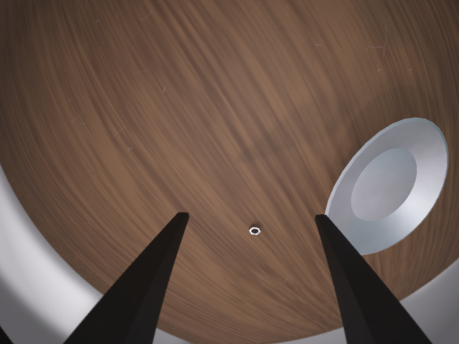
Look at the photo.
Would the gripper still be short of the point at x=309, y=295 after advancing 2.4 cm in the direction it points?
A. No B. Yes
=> B
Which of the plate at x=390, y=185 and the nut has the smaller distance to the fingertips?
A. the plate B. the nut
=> B
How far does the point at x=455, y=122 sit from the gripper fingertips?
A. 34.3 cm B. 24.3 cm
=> B
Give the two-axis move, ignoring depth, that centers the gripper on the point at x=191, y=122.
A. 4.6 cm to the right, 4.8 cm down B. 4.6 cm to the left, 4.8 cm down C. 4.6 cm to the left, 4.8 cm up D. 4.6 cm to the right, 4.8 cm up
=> C
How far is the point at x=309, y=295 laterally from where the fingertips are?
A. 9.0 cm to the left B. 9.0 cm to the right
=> B
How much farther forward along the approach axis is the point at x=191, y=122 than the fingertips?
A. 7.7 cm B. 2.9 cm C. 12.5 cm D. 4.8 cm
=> D
